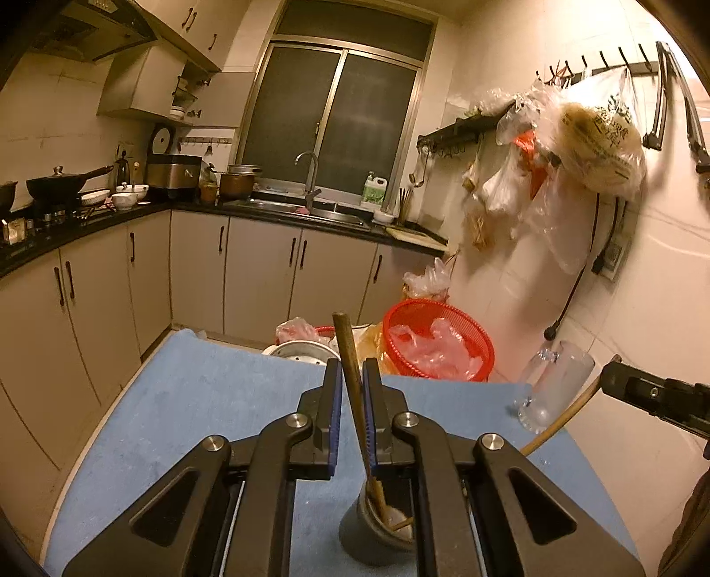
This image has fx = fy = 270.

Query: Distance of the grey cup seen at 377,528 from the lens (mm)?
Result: 128mm.
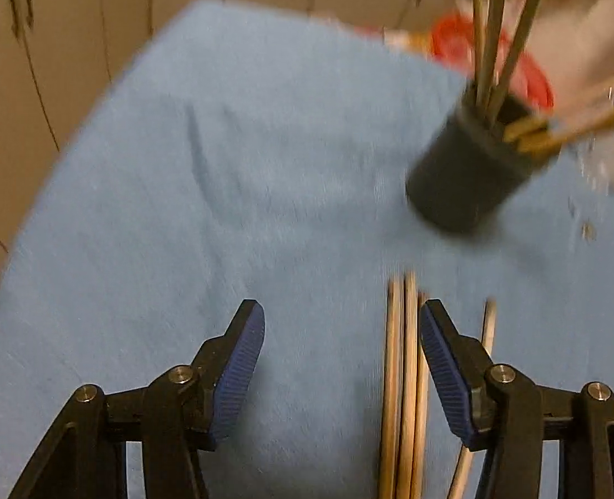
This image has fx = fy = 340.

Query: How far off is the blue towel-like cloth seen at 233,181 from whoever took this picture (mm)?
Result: 231mm.
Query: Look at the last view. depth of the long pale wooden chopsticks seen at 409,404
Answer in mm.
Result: 180mm.
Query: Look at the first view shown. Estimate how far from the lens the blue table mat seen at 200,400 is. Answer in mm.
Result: 278mm.
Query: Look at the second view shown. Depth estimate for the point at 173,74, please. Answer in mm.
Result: 269mm.
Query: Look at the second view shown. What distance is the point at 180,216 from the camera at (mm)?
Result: 210mm.
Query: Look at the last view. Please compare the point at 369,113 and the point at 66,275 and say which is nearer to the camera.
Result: The point at 66,275.
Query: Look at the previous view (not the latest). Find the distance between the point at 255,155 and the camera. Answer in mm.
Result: 1614mm.
